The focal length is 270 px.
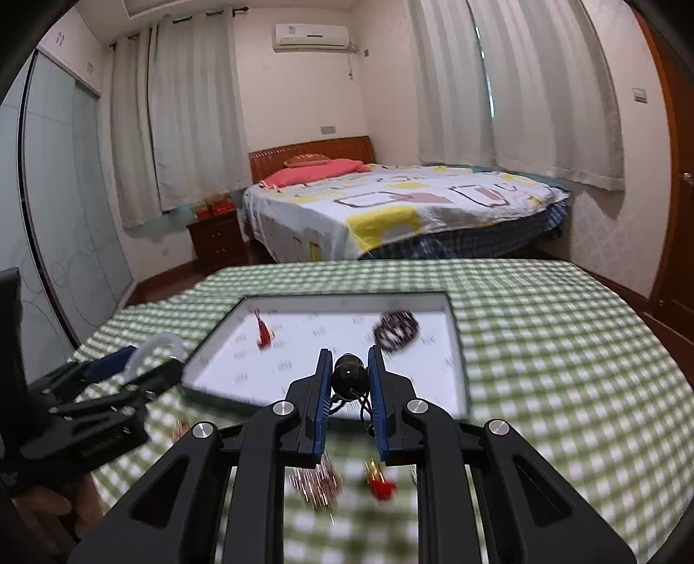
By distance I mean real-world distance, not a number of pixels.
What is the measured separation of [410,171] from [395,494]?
1.975 metres

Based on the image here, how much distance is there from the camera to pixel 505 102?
3.874ft

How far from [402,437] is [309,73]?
10.558 ft

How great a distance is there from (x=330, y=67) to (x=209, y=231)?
88.07 inches

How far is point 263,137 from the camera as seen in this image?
2270mm

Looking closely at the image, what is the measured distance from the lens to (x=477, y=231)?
2.779 ft

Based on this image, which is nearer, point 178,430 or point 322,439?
point 322,439

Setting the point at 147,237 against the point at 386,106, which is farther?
the point at 386,106

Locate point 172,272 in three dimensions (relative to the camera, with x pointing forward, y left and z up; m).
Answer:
(2.242, 1.791, 0.178)

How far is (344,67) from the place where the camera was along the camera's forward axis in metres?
2.277

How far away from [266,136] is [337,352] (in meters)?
2.680

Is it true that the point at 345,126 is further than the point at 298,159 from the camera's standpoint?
Yes

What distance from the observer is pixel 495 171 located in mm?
1550

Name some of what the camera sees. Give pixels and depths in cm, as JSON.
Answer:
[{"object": "dark corded bead", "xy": [348, 375], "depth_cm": 10.6}]

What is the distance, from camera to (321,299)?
1.342ft

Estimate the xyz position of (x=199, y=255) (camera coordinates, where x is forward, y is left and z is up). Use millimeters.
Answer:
(2056, 1322, 307)

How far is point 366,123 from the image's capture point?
2.686 m

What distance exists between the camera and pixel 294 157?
7.264 ft
